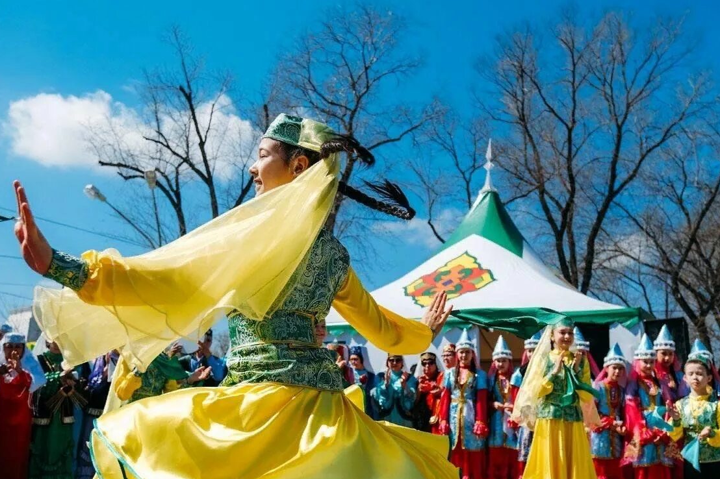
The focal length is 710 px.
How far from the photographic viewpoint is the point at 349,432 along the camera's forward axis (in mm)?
2243

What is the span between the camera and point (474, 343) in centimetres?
1214

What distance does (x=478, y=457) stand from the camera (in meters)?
9.28

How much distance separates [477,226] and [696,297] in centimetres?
1135

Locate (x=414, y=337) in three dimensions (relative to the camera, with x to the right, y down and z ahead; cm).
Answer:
(24, 43, 311)

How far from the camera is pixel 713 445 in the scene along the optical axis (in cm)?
556

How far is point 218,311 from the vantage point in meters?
2.24

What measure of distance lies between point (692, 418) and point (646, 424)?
173cm

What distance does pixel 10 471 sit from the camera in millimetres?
7892

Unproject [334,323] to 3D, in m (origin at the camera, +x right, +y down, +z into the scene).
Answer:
(-0.46, 1.53, 12.93)

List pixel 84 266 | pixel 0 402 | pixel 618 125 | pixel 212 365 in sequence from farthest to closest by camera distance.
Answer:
pixel 618 125 → pixel 212 365 → pixel 0 402 → pixel 84 266

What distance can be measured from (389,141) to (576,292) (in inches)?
411

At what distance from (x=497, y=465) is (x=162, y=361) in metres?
5.06

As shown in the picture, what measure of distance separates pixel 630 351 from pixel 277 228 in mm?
10345

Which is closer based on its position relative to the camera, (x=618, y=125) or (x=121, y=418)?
(x=121, y=418)

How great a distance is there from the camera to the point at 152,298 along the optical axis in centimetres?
216

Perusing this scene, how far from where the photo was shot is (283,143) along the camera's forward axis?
2743 mm

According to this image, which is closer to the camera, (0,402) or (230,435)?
(230,435)

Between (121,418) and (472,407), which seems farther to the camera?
(472,407)

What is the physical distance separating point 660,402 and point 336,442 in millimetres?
6787

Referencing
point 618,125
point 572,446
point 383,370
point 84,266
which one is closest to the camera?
point 84,266

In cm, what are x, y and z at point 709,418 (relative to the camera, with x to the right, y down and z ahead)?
(283, 145, 568)

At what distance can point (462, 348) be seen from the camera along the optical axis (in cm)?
958
